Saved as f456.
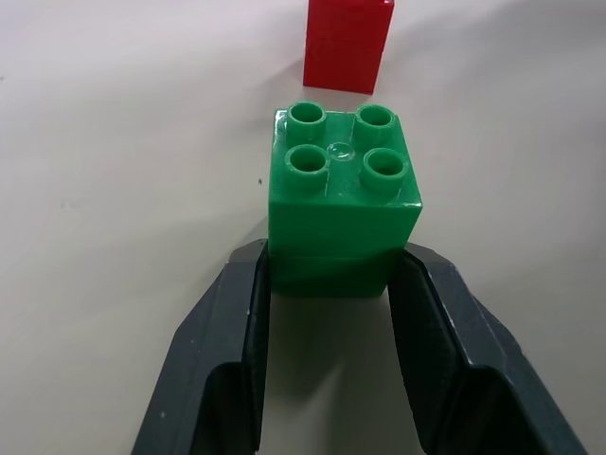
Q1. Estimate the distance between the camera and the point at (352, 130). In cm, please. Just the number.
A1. 9.3

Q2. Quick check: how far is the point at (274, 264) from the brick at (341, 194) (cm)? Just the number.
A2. 2.9

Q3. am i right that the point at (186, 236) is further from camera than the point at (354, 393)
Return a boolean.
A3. True

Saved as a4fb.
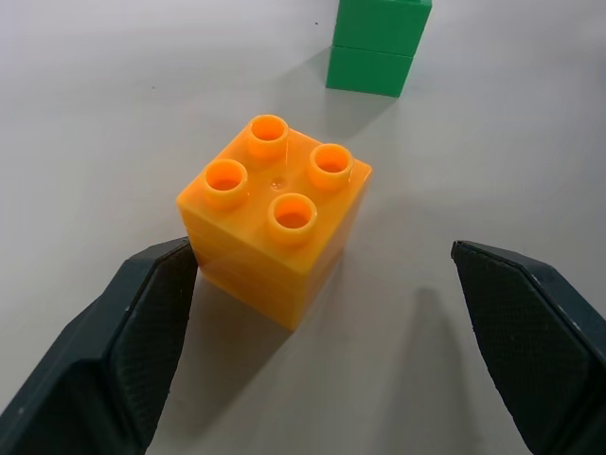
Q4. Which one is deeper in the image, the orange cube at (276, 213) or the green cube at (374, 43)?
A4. green cube

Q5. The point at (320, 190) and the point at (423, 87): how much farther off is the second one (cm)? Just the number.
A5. 7.1

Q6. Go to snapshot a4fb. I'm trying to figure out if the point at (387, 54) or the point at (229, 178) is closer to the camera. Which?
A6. point at (229, 178)

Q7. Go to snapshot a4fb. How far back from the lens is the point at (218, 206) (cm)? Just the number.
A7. 7.6

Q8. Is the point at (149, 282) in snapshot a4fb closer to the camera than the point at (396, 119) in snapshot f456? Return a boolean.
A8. True

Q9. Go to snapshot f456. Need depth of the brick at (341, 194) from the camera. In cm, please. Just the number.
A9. 8.0

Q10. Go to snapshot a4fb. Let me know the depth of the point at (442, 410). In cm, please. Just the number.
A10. 8.9

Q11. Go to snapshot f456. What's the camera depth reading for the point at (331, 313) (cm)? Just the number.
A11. 9.3

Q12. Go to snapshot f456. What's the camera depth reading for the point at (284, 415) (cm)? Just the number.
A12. 8.4

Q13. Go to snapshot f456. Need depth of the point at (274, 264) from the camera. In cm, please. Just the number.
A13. 9.8

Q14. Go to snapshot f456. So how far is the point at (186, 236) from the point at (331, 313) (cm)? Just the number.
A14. 5.0

